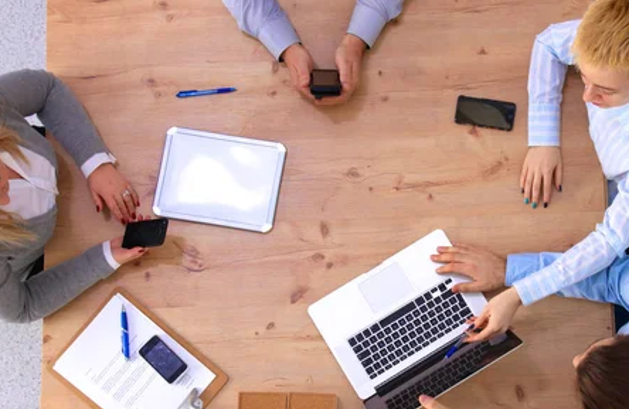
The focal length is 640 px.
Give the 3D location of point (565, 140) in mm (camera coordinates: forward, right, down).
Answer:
(1320, 522, -132)

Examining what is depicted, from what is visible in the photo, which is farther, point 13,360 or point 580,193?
point 13,360

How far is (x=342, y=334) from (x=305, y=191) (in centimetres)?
30

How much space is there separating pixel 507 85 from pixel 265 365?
0.77m

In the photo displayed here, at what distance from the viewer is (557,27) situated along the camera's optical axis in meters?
1.30

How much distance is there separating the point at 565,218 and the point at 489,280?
0.21 metres

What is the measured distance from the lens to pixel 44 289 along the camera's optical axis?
4.26ft

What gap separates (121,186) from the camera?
133 centimetres

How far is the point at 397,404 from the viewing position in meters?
1.21

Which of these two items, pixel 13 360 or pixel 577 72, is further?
pixel 13 360

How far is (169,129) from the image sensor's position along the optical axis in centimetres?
137

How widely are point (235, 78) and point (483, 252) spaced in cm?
64

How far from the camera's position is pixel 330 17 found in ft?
4.64

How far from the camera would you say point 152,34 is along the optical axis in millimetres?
1418

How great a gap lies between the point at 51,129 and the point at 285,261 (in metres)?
0.58

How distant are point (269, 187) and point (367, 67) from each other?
1.10ft

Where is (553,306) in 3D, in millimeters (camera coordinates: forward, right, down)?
(1259, 475, 203)

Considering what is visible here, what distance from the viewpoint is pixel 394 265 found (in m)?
1.29

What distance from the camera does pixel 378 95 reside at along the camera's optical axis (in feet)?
4.48

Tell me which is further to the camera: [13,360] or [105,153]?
[13,360]

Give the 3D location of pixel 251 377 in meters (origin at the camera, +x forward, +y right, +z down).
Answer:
(1.27, -0.12, 0.34)
